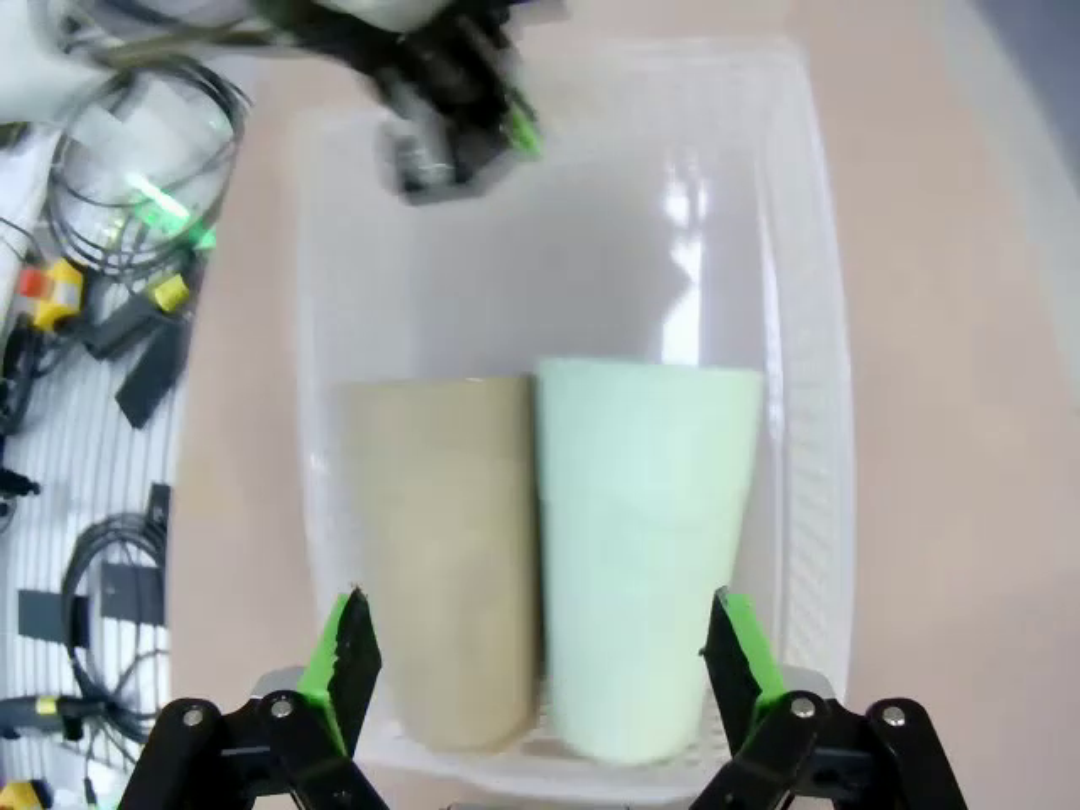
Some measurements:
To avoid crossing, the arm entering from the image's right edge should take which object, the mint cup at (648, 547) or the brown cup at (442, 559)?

the mint cup

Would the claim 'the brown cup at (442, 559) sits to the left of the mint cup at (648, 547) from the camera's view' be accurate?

yes

